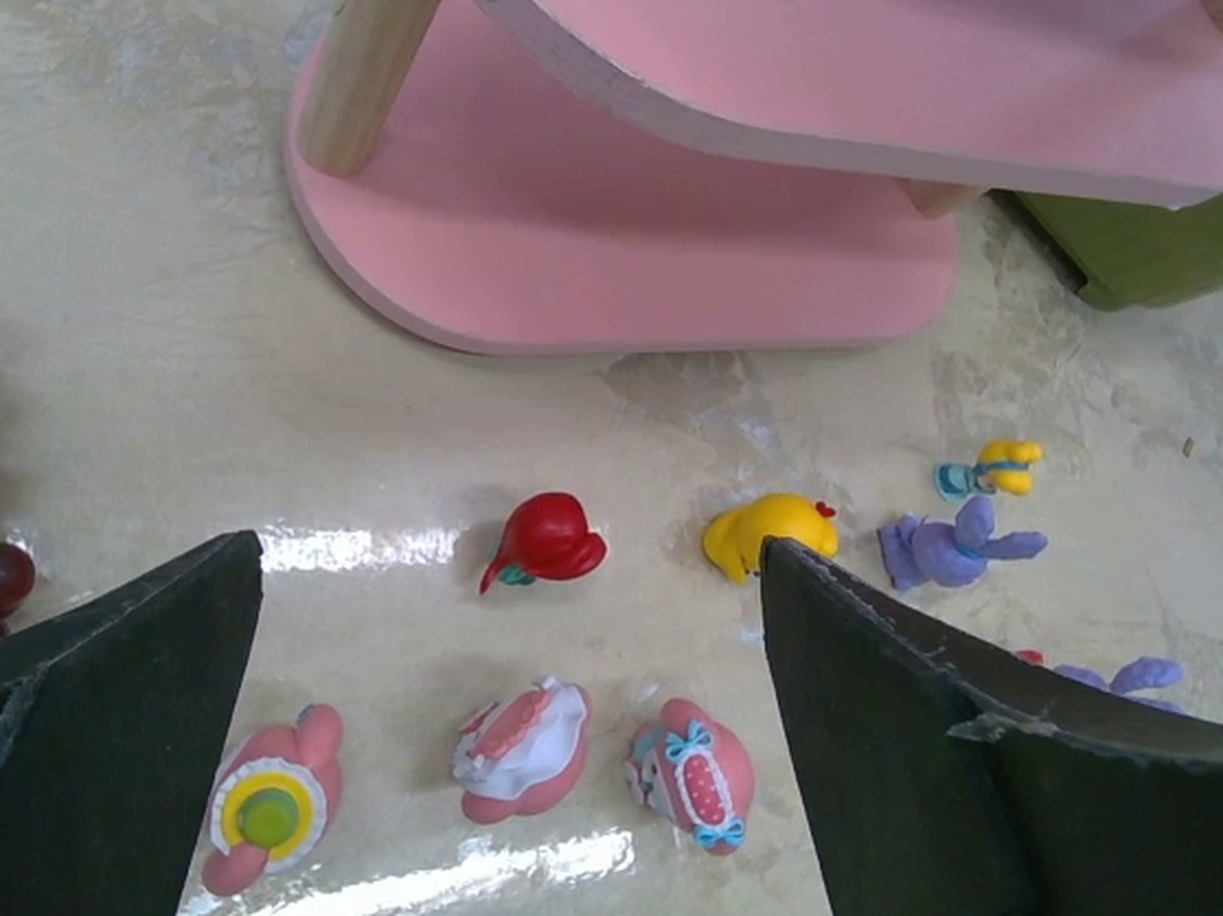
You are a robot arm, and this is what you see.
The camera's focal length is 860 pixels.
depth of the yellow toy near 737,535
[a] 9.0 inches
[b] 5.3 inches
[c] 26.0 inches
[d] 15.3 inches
d
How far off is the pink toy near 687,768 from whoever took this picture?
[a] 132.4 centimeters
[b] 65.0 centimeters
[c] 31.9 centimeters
c
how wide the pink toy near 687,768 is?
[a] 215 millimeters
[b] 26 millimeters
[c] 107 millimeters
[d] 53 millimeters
d
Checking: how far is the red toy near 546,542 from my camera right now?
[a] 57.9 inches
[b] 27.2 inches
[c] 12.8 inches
c
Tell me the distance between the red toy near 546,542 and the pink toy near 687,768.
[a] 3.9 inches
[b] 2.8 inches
a
